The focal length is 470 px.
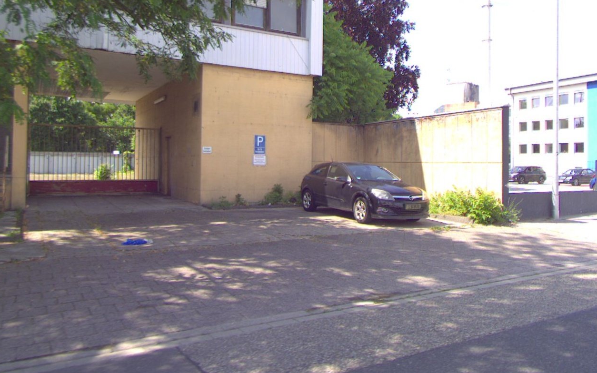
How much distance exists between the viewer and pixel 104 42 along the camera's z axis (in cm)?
1231

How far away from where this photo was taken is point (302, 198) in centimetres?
1353

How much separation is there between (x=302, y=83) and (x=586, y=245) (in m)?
9.52

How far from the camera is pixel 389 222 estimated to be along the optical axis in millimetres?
11585

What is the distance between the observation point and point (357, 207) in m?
11.2

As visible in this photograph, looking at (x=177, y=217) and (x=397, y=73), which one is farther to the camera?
(x=397, y=73)

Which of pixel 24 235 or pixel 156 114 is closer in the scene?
pixel 24 235

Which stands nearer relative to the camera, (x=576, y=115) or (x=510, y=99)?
(x=576, y=115)

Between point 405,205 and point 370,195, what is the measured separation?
813 mm

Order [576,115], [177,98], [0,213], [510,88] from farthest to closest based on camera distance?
[510,88] > [576,115] > [177,98] > [0,213]

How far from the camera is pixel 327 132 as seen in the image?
1675 cm

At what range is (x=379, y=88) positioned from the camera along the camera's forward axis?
18.9m

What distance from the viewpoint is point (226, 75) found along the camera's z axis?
14.4m

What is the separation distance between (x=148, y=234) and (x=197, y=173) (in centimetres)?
523

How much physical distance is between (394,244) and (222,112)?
7651 mm

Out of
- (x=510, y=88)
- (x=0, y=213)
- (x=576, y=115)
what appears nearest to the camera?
(x=0, y=213)

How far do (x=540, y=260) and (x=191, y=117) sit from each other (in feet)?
33.9

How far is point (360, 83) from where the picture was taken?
54.8 ft

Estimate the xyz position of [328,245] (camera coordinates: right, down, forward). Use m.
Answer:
(0.54, 1.03, 8.73)

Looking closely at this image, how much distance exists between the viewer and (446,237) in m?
9.80

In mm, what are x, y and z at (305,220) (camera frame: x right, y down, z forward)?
(162, 774, 11303)

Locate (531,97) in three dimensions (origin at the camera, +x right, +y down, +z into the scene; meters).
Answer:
(32.06, -11.85, 64.70)

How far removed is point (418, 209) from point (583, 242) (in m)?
3.32
